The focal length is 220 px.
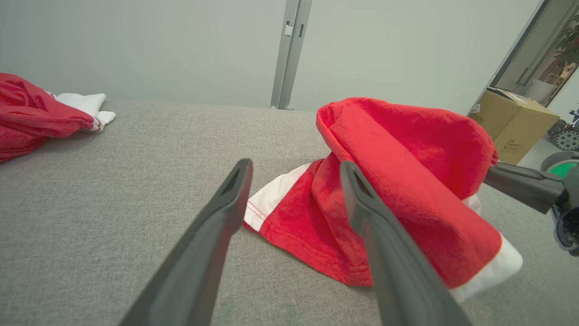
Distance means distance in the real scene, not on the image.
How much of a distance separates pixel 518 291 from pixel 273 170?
0.948 ft

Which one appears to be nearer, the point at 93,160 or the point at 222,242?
the point at 222,242

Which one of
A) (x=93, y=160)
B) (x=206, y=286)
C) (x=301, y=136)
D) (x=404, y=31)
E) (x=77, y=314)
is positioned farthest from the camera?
(x=404, y=31)

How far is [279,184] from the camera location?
22.1 centimetres

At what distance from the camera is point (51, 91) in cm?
51.6

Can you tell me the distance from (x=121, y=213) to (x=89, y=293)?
0.063 m

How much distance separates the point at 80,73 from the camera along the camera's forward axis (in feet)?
1.692

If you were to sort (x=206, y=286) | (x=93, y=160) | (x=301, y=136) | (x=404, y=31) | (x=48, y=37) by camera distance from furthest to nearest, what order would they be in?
(x=404, y=31) → (x=48, y=37) → (x=301, y=136) → (x=93, y=160) → (x=206, y=286)

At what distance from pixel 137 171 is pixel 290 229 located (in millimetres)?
164

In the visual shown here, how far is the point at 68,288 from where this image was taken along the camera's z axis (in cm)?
13.5

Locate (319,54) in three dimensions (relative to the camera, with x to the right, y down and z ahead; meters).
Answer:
(0.096, -0.313, 0.681)

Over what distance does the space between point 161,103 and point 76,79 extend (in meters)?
0.360

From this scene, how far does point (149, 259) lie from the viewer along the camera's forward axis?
0.160 meters

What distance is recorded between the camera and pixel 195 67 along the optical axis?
1.939ft

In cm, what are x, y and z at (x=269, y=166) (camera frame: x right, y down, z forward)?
(-2.2, 1.3, 26.9)

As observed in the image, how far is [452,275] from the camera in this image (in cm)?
13.5

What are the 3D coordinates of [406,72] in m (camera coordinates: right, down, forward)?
(0.441, -0.310, 0.811)

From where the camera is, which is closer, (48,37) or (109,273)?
(109,273)

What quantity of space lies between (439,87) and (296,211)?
0.993 m

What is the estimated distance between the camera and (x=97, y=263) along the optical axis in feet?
0.492

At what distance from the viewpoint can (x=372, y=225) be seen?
7.3 centimetres

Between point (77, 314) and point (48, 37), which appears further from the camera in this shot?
point (48, 37)

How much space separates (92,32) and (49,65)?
0.438 feet
